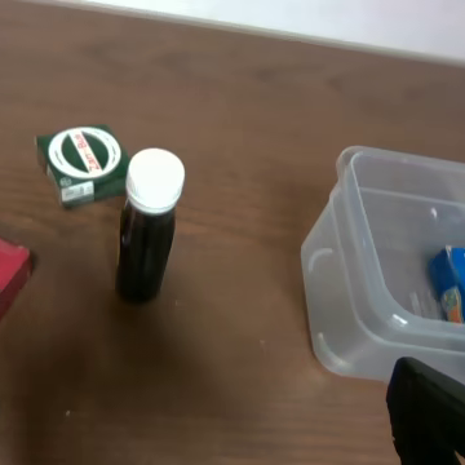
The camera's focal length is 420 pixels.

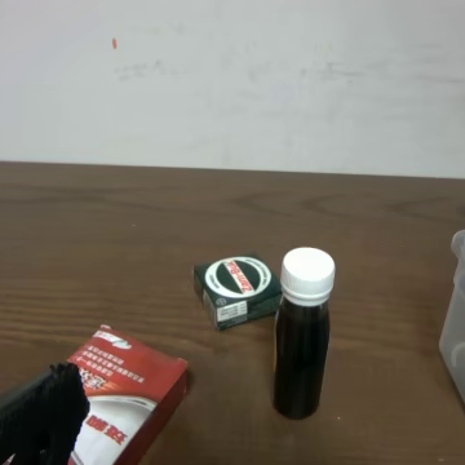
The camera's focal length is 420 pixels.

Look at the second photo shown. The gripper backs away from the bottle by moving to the left.
